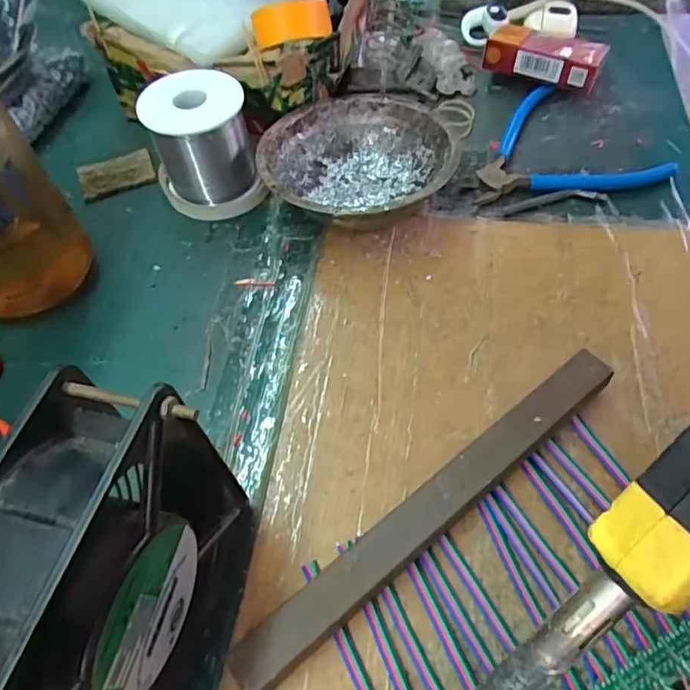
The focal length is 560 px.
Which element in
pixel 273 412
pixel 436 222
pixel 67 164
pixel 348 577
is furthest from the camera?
pixel 67 164

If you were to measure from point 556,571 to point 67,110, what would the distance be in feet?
1.607

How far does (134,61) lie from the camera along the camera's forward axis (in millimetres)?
408

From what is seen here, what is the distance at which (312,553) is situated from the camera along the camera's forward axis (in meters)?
0.257

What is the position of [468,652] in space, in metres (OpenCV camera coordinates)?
(0.051, 0.126, 0.229)

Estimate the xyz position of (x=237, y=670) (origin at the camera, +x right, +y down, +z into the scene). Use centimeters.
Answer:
(-4.1, 12.5, 22.0)

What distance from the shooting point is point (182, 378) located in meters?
0.317

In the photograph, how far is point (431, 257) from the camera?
1.154 feet

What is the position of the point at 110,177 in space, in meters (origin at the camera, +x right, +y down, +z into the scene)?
(-0.170, -0.122, 0.416)

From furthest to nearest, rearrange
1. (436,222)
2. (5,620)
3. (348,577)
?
(436,222) > (348,577) > (5,620)

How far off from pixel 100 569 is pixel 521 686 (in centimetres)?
12.8

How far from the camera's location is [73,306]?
0.355 meters

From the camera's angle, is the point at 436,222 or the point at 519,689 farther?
the point at 436,222

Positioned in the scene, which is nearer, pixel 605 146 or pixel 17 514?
pixel 17 514

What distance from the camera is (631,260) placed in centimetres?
33.7

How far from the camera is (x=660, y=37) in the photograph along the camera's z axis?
481 millimetres

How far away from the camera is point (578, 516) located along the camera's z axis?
252 mm

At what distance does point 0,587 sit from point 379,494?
0.523 feet

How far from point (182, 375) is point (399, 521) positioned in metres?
0.148

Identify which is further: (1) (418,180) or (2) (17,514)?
(1) (418,180)

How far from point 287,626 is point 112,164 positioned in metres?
0.349

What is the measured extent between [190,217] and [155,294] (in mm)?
69

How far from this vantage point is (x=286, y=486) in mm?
276
